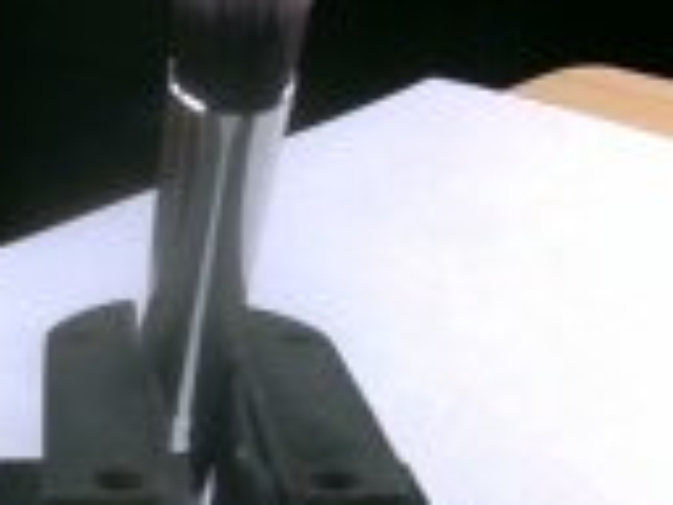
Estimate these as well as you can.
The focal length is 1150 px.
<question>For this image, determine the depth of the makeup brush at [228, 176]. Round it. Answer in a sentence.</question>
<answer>That's 8 cm.</answer>
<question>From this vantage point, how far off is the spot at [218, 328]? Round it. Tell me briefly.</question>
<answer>9 cm, roughly.</answer>
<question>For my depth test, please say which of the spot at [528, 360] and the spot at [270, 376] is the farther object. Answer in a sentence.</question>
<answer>I'd go with the spot at [528, 360].</answer>
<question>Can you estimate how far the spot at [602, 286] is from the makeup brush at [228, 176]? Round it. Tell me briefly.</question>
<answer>Just about 38 cm.</answer>
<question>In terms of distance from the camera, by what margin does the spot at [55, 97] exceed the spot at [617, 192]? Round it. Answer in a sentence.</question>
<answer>The spot at [55, 97] is 62 cm farther back.</answer>
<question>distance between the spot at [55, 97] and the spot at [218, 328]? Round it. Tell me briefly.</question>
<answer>Estimated: 109 cm.</answer>
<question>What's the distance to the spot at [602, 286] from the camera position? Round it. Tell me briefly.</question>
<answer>About 45 cm from the camera.</answer>
